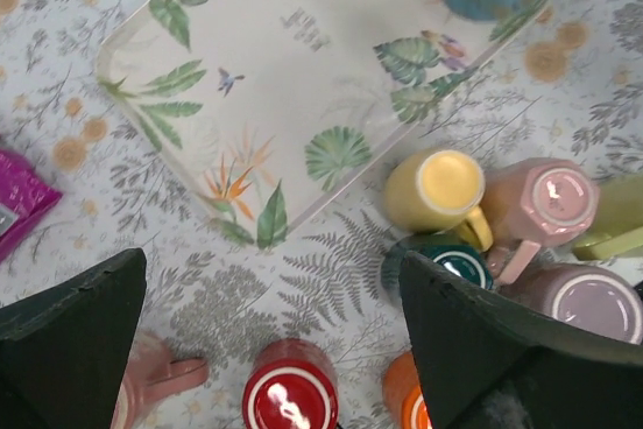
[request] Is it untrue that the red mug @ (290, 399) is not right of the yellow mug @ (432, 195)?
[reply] no
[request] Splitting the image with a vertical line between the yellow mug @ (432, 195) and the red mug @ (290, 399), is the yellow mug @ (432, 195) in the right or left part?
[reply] right
